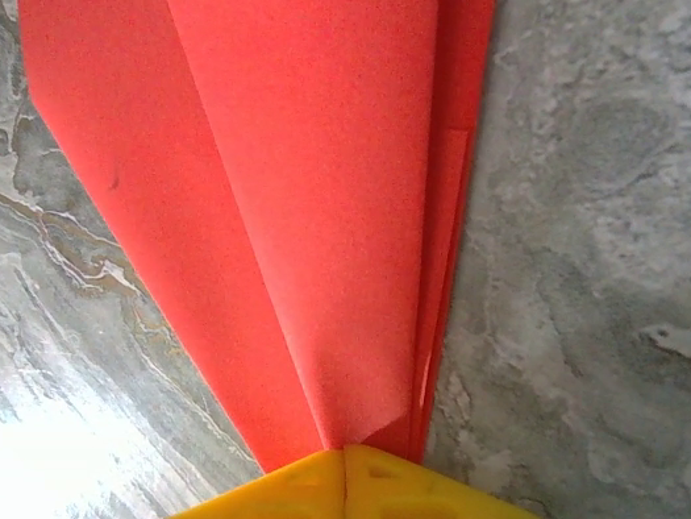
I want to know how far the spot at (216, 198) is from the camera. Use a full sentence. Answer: In camera coordinates, the spot at (216, 198) has a depth of 9.2cm.
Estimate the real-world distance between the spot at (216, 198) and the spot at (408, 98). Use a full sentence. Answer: The segment joining the spot at (216, 198) and the spot at (408, 98) has a length of 4.0cm.
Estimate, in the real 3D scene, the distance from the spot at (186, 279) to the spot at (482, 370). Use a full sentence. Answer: Between the spot at (186, 279) and the spot at (482, 370), the distance is 5.9cm.
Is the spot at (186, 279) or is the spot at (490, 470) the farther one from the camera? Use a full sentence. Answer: Between the spot at (490, 470) and the spot at (186, 279), the one that lies farther from the camera is the spot at (186, 279).
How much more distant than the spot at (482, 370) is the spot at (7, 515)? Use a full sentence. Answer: The spot at (7, 515) sits deeper in the scene than the spot at (482, 370), by 9.1cm.
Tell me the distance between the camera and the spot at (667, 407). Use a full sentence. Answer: The range from the camera to the spot at (667, 407) is 6.6cm.
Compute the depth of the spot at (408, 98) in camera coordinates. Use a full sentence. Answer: In camera coordinates, the spot at (408, 98) has a depth of 7.0cm.
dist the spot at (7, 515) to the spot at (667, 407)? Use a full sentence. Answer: The spot at (667, 407) lies at a distance from the spot at (7, 515) of about 20.0cm.
